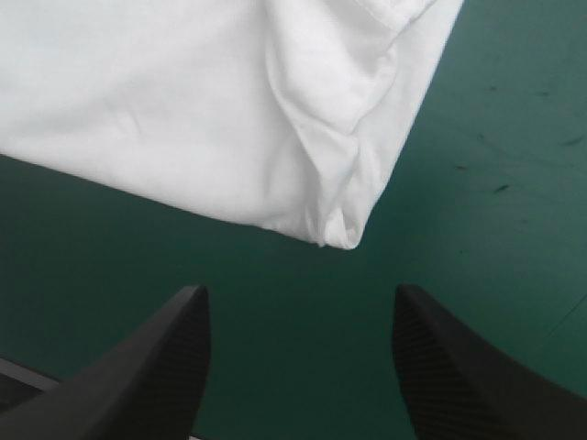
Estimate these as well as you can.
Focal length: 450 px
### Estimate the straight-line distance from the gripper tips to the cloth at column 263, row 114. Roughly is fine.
4 in

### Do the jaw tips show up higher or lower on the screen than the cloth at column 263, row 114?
lower

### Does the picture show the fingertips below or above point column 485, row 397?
above

